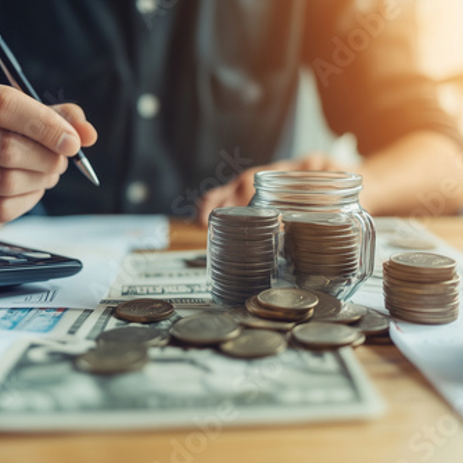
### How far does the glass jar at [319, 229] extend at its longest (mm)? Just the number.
64

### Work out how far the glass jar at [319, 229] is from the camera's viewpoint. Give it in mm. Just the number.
337

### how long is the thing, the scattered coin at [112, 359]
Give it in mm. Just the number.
26

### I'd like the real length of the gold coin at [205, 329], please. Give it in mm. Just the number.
28

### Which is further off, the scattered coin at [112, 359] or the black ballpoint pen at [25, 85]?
black ballpoint pen

